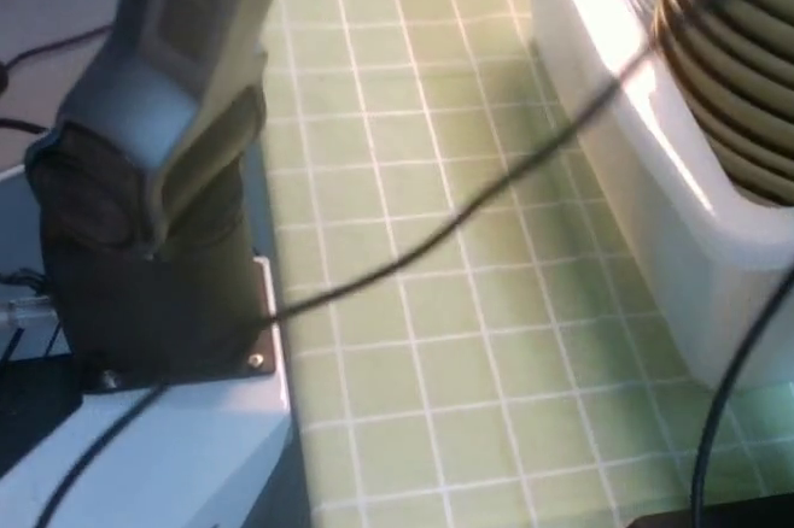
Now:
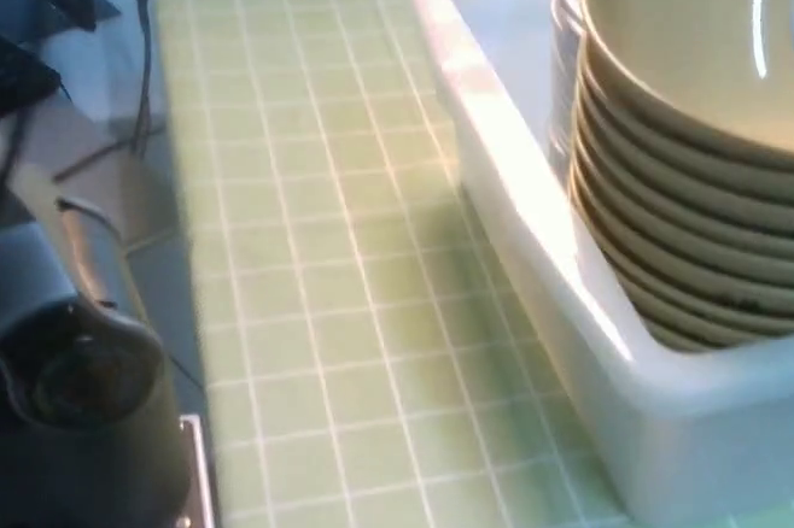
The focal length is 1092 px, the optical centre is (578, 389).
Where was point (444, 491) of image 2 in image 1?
[509, 343]
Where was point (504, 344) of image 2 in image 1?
[571, 202]
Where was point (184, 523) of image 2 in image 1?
[256, 359]
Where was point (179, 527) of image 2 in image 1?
[251, 363]
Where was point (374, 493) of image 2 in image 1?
[440, 340]
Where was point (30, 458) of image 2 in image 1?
[113, 280]
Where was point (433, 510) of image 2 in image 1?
[497, 359]
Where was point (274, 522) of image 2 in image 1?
[342, 362]
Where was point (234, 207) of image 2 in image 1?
[303, 53]
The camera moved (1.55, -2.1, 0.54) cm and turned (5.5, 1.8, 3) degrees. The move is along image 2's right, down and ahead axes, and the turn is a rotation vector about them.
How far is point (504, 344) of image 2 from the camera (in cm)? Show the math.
Same point in image 1: (571, 202)
Lens distortion: small
Without the rotation = (571, 202) rotated by (-5.5, -1.8, -3) degrees = (530, 310)
Disparity in y = 310 - 344 = -34 px
Pixels from centre = 310 - 389 = -79 px
Depth = (focal length × move down - pixels from centre × move ahead) / disparity = (1092 × (-2.1) - (-79) × 0.54) / (-34) = (-2293.2 - (-42.66)) / (-34) = -2250.54 / (-34) = 66.2 cm
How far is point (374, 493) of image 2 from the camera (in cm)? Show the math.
Same point in image 1: (440, 340)
Lens distortion: small
Without the rotation = (440, 340) rotated by (-5.5, -1.8, -3) degrees = (405, 453)
Disparity in y = 453 - 493 = -40 px
Pixels from centre = 453 - 389 = 64 px
Depth = (focal length × move down - pixels from centre × move ahead) / disparity = (1092 × (-2.1) - 64 × 0.54) / (-40) = (-2293.2 - 34.56) / (-40) = -2327.76 / (-40) = 58.2 cm
